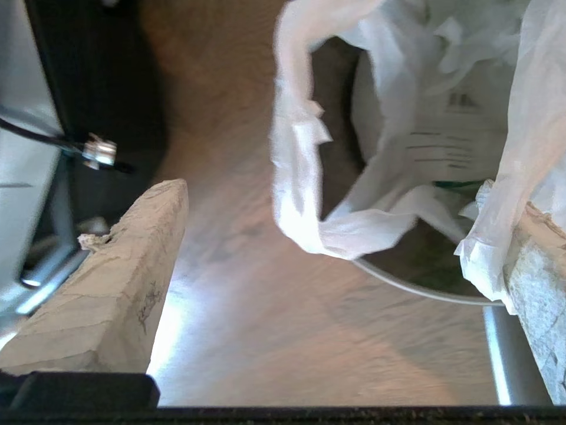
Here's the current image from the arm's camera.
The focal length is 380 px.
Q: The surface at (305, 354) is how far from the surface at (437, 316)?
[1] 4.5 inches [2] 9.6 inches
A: 2
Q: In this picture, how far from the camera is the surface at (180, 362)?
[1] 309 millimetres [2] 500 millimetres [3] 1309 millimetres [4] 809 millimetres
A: 4
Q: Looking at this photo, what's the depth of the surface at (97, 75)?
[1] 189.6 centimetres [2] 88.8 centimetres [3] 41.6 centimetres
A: 3
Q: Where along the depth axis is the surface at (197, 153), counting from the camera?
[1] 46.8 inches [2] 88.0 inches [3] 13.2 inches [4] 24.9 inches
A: 4
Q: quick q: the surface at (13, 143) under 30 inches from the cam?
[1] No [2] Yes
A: 2
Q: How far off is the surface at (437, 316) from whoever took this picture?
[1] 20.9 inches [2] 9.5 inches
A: 1
